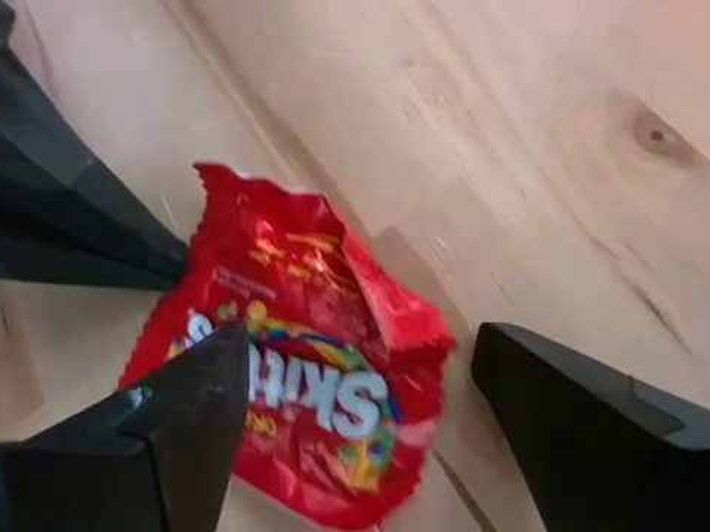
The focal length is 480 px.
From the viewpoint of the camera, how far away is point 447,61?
122mm

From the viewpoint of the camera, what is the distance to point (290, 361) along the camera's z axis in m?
0.101

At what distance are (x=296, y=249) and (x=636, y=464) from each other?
2.81 inches

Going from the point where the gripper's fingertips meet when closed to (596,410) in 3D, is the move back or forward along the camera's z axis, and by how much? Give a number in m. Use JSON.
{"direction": "back", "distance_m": 0.039}

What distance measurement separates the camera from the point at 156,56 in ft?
0.483

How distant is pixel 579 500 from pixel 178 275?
98 millimetres

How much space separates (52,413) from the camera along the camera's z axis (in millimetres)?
123

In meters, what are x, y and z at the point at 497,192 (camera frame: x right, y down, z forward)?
(0.032, -0.017, 0.110)

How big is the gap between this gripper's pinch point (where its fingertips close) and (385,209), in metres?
0.032

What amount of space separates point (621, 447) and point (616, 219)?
0.175 ft

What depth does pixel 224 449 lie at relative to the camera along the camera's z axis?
0.278 feet

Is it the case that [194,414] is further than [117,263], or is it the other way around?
[117,263]

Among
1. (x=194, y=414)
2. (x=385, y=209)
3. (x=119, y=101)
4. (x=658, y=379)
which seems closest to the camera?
(x=194, y=414)

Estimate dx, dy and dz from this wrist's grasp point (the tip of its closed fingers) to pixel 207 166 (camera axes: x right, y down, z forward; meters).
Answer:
(-0.043, -0.043, 0.011)

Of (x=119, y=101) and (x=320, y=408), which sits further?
(x=119, y=101)

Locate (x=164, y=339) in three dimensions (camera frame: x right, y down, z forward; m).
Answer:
(-0.046, 0.018, 0.115)

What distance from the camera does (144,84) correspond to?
0.476 ft

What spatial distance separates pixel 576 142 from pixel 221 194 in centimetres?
8.2

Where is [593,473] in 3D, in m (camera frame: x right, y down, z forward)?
(0.035, 0.030, 0.072)

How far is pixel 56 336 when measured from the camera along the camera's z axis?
0.422 ft

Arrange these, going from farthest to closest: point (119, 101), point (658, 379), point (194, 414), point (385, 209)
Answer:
point (119, 101) → point (385, 209) → point (658, 379) → point (194, 414)

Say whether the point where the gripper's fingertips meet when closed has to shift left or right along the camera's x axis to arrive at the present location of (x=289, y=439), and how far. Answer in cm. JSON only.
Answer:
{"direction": "left", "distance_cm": 1.9}

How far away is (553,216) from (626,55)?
0.139 ft

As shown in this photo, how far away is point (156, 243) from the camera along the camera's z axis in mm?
120

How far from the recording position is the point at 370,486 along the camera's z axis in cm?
9.4

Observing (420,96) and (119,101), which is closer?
(420,96)

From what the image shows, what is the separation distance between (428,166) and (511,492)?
2.84 inches
